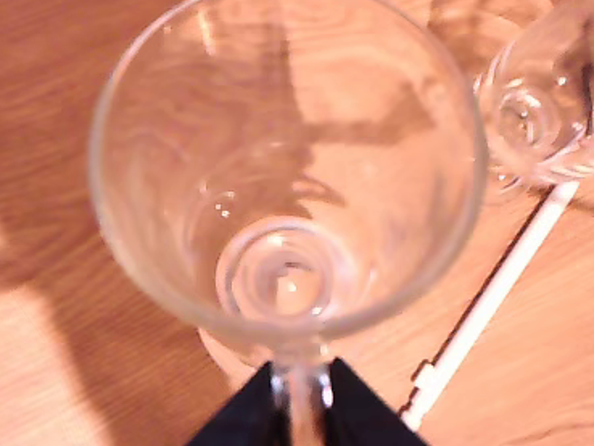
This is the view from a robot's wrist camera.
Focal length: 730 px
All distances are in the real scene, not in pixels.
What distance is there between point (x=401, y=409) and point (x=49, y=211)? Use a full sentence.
As the crow flies, point (x=401, y=409) to point (x=49, y=211) is 163 mm.
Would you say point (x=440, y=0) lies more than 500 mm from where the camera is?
No.
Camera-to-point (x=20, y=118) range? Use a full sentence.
Relative to the camera, point (x=20, y=118) sits at a depth of 277 mm.
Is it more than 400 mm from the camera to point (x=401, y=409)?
No.
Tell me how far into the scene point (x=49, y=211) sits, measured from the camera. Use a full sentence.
The estimated depth of point (x=49, y=211) from the camera is 279 mm.
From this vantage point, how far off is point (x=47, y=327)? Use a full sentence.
The depth of point (x=47, y=327) is 278 mm.
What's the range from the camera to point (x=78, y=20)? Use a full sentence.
Point (x=78, y=20) is at a depth of 282 mm.
